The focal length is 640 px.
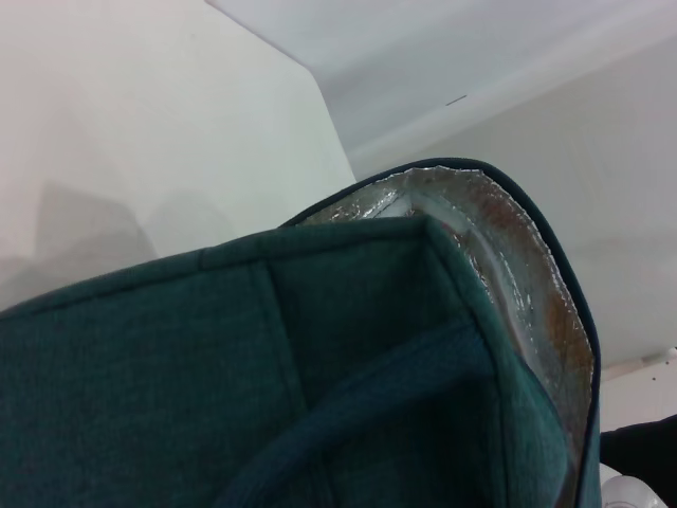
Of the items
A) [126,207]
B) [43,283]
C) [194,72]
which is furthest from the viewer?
[194,72]

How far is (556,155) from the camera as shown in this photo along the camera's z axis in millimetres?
1447

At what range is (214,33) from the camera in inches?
21.87

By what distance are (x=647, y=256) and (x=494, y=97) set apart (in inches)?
20.52

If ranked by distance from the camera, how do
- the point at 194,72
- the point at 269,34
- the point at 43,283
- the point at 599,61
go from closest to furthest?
the point at 43,283 → the point at 194,72 → the point at 269,34 → the point at 599,61

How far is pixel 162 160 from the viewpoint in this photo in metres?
0.39

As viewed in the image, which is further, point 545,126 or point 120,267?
point 545,126

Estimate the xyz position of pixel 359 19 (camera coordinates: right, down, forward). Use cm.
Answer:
(2.9, -25.6, 69.6)

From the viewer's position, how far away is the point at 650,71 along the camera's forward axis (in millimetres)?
1375

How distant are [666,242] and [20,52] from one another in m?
1.43

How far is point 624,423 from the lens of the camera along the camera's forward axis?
1528mm

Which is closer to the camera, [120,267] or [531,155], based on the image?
[120,267]

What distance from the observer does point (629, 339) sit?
58.50 inches

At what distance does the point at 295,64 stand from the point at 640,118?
950 millimetres

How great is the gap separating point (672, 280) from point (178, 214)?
1358 mm

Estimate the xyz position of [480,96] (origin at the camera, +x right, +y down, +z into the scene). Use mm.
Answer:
(281, -304, 1222)

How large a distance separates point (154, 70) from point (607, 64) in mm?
1198

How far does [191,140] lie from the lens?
438mm

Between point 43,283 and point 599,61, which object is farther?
point 599,61

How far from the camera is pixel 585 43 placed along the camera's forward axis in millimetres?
1130

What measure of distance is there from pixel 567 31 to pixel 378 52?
37.4 cm

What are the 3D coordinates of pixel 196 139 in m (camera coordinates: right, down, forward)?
(-0.093, -0.082, 0.445)

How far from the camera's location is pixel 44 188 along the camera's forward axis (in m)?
0.29
